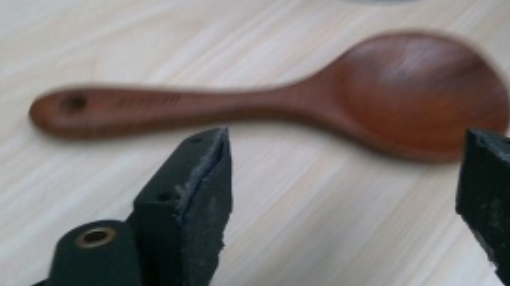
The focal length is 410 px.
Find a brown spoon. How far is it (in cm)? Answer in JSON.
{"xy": [411, 89], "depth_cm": 20.6}
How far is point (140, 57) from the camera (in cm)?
19.6
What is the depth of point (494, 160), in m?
0.09
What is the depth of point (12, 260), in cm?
14.4
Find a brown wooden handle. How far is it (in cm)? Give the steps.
Location: (89, 111)
Endpoints: (31, 112), (279, 112)
Size in pixels = 279 - 31 = 248 px
Actual size ≈ 9.9 cm
Distance = focal length * actual size / size in pixels = 410 * 9.9 / 248 = 16.4 cm
